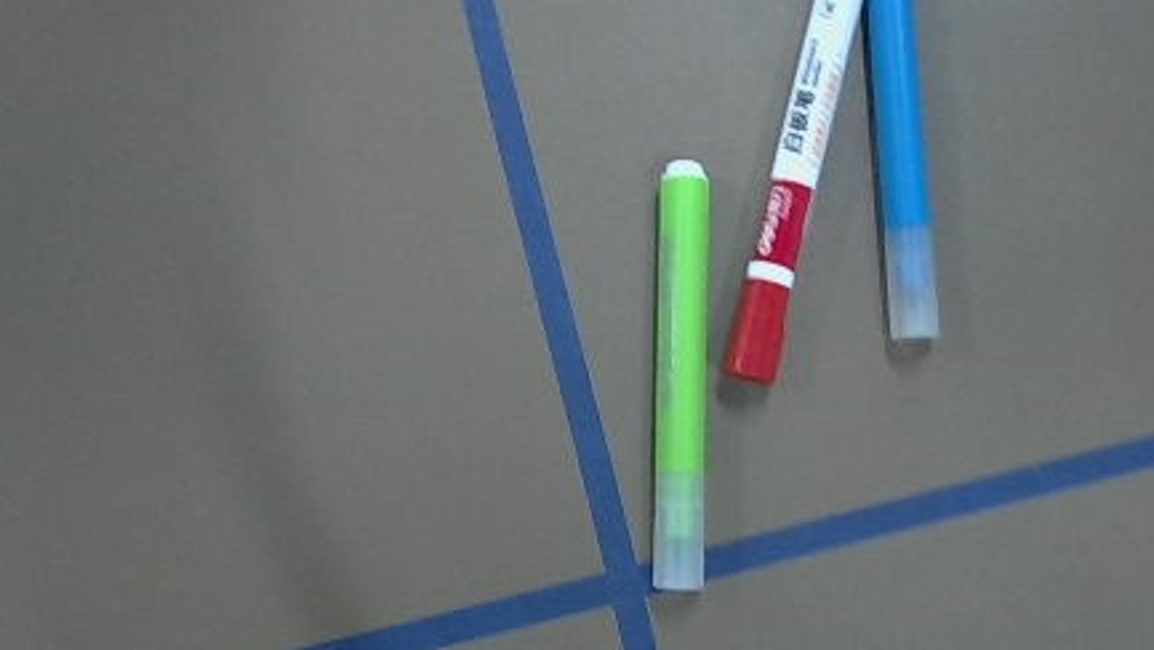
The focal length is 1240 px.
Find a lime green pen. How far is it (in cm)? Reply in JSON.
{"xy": [683, 190], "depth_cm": 39.0}
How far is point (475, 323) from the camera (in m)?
0.391
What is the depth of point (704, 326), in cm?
38.9
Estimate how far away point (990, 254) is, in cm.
40.9
